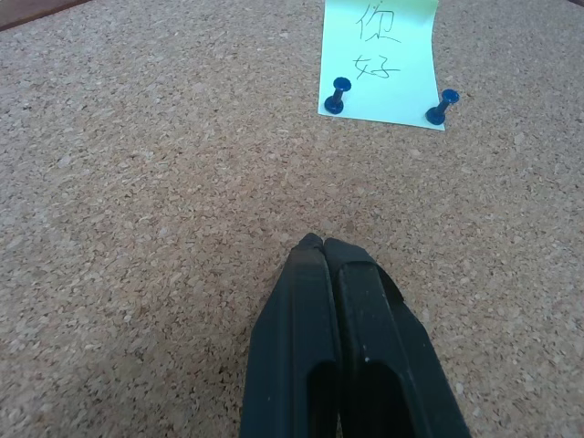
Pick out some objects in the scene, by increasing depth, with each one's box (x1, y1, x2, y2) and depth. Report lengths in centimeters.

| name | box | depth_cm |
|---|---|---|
| blue push pin | [324, 78, 351, 114] | 14.1 |
| blue push pin | [425, 89, 460, 125] | 14.3 |
| green sticky note | [318, 0, 444, 130] | 16.9 |

